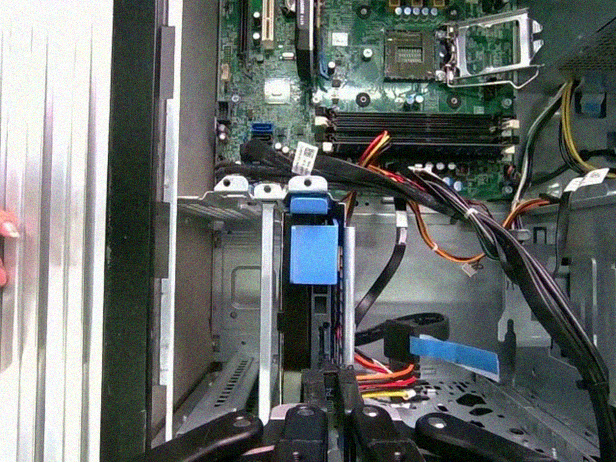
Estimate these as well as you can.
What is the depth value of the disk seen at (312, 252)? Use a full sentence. The estimated depth of the disk seen at (312, 252) from the camera is 16.9 cm.
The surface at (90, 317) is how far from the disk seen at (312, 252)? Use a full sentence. The actual distance between the disk seen at (312, 252) and the surface at (90, 317) is close to 25.5 cm.
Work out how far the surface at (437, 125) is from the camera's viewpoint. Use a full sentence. From the lens, the surface at (437, 125) is about 30.5 cm away.
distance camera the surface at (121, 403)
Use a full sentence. The z-distance from the camera to the surface at (121, 403) is 15.2 cm.
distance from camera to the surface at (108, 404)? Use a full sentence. The depth of the surface at (108, 404) is 15.1 cm.
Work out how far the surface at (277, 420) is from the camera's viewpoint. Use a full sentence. The z-distance from the camera to the surface at (277, 420) is 11.1 cm.
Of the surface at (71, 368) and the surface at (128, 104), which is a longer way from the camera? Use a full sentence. Between the surface at (128, 104) and the surface at (71, 368), the one that lies farther from the camera is the surface at (71, 368).
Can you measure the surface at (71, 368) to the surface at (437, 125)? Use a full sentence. The surface at (71, 368) and the surface at (437, 125) are 36.9 cm apart.
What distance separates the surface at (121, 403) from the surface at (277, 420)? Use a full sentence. The 3D distance between the surface at (121, 403) and the surface at (277, 420) comes to 7.8 cm.
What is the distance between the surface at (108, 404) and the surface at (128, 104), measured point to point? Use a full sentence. The vector from the surface at (108, 404) to the surface at (128, 104) has a length of 12.2 cm.
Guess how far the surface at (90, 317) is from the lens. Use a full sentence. Along the camera's viewing axis, the surface at (90, 317) is 32.8 cm out.
